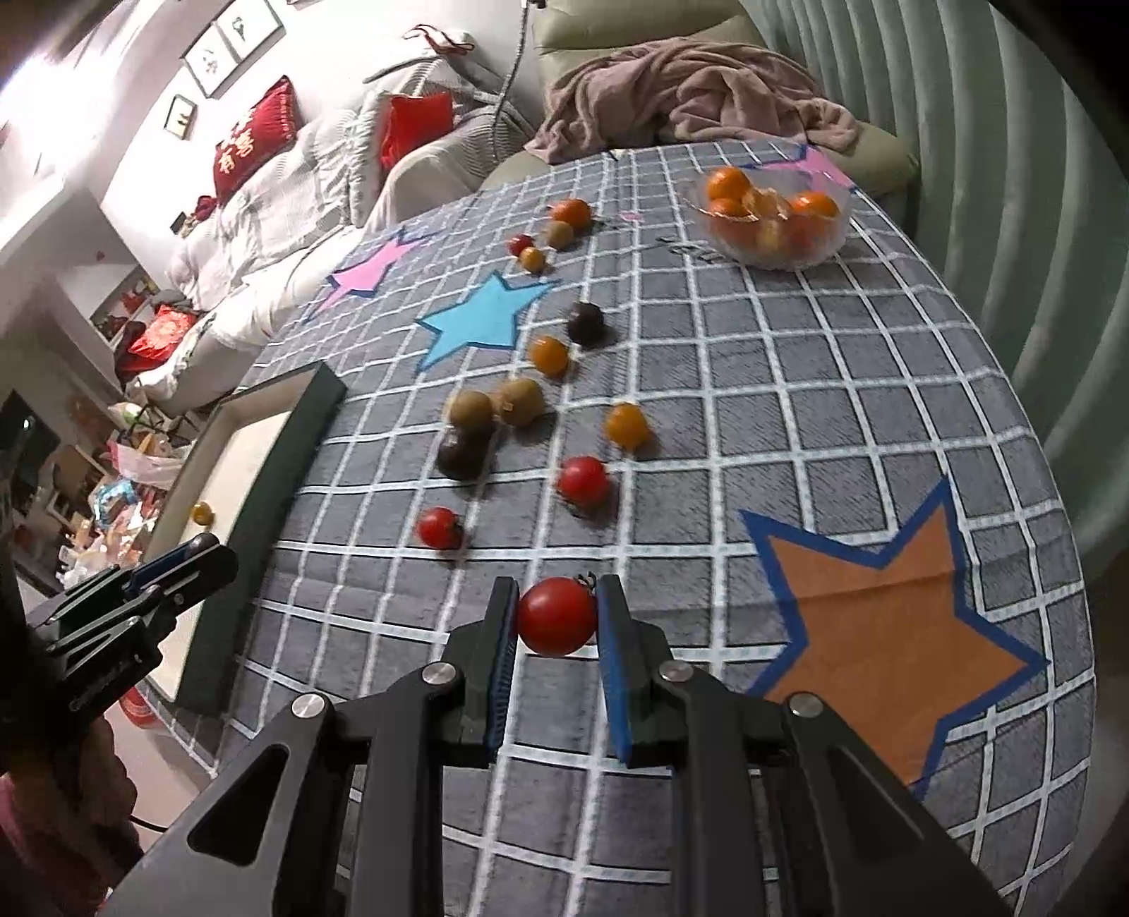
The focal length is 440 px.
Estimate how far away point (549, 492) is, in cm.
20.4
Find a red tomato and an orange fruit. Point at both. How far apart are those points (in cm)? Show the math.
Red tomato: at (582, 482), depth ≈ 18.3 cm
Orange fruit: at (727, 183), depth ≈ 24.6 cm
Offset across the image ≈ 25.0 cm
Depth offset = 24.6 − 18.3 = 6.3 cm
Distance = √(offset across the image² + depth offset²) = √(25.0² + 6.3²) = 25.8 cm
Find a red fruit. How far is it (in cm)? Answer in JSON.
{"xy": [558, 609], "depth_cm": 10.5}
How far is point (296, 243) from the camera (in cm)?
147.1
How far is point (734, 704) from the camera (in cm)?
6.4
